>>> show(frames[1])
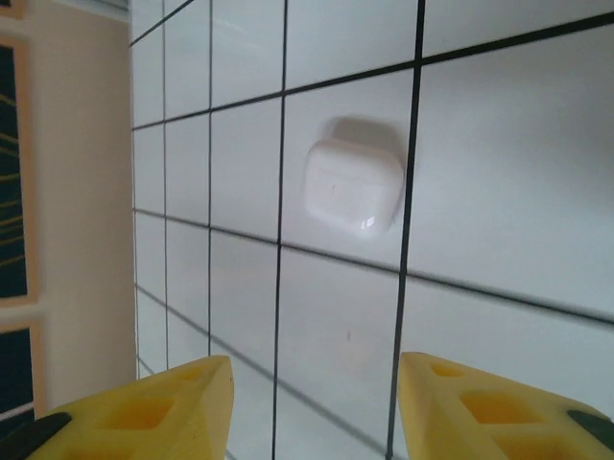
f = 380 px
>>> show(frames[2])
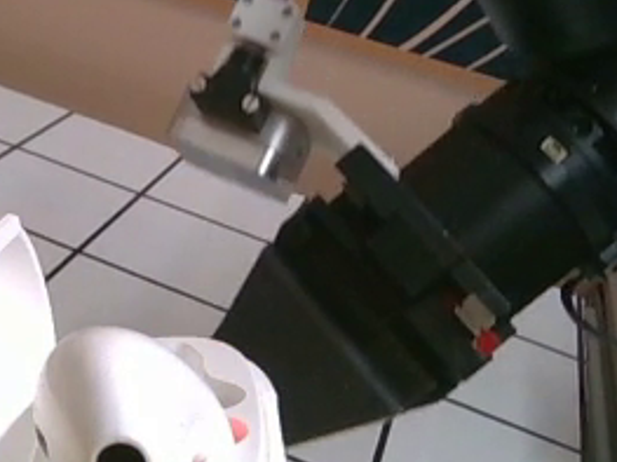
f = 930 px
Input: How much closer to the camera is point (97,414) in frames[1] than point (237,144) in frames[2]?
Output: 23.8cm.
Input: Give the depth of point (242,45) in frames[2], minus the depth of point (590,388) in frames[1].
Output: 16.4cm.
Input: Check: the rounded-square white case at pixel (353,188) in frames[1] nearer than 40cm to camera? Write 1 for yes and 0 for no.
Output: 1
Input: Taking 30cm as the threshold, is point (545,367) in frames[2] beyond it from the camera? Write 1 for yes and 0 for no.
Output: 1
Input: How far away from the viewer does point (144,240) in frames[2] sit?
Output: 58.2cm.
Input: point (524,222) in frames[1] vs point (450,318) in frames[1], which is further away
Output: Point (450,318) in frames[1].
